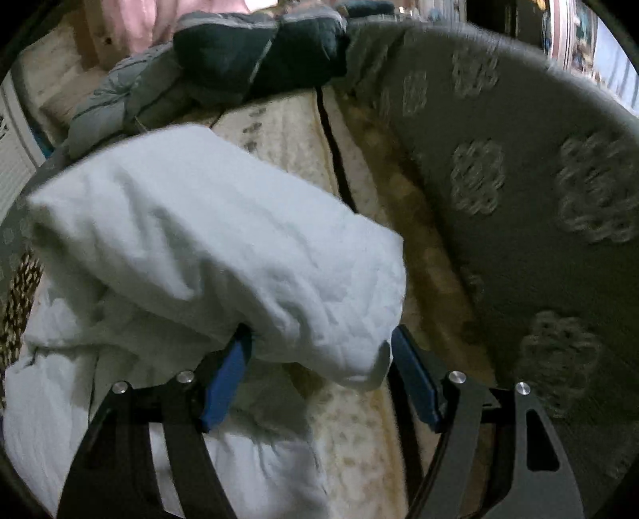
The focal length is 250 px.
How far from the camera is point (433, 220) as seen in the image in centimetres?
24.5

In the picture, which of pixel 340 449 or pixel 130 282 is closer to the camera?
pixel 130 282

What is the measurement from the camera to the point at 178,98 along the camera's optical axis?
2.076 feet

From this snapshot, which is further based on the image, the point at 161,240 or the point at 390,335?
the point at 390,335

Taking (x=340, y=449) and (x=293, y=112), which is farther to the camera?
(x=293, y=112)

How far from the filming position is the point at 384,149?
326 mm

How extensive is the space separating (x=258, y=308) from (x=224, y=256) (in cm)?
2.6

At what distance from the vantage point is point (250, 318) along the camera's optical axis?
0.350 ft

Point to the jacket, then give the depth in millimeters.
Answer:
(180, 220), 94 millimeters

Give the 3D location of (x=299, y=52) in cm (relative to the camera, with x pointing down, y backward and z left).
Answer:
(-59.7, -51.0, 5.8)

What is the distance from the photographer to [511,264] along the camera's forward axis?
14.9 centimetres

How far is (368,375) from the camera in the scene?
0.381 ft

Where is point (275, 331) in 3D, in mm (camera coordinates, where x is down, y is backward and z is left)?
(31, -105, 20)

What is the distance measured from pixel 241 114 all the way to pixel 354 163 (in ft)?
1.45

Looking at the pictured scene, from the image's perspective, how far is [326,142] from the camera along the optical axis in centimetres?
38.5

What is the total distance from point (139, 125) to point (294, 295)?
1030mm

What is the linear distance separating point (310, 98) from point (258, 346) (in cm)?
63.6

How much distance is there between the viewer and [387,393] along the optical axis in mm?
176
